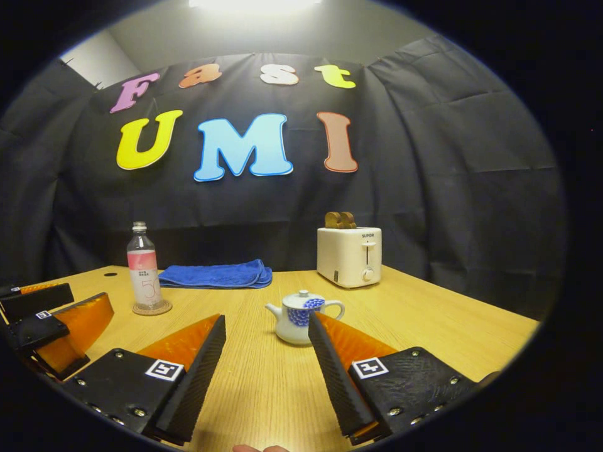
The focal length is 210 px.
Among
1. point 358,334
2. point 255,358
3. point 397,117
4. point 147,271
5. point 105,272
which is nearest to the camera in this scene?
point 358,334

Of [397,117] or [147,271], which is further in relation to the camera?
[397,117]

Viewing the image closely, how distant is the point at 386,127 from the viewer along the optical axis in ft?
2.53

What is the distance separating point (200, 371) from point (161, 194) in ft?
2.36

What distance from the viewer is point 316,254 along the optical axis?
70.7cm

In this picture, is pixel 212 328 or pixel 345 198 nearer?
pixel 212 328

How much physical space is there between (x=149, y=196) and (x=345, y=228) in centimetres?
68.7

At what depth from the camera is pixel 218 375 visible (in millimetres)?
154

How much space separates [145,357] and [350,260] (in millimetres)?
460

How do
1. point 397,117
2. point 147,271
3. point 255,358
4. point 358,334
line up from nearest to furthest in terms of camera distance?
point 358,334 → point 255,358 → point 147,271 → point 397,117

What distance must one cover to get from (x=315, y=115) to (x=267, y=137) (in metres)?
0.26

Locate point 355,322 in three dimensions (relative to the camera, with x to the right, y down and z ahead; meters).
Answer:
(0.101, 0.187, 0.305)

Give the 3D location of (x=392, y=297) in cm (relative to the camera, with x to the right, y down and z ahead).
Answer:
(21.5, 17.9, 40.0)

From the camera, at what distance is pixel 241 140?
659 millimetres

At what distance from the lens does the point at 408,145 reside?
2.402 ft

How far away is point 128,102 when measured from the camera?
536mm

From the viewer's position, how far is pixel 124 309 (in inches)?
10.19

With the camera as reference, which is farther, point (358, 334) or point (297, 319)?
point (297, 319)

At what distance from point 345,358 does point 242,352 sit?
0.661 ft

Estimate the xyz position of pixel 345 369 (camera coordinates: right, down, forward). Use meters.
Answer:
(0.025, 0.075, 0.070)

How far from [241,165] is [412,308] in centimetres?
69.0

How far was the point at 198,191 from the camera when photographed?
0.62 metres

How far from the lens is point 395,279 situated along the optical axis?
0.53m
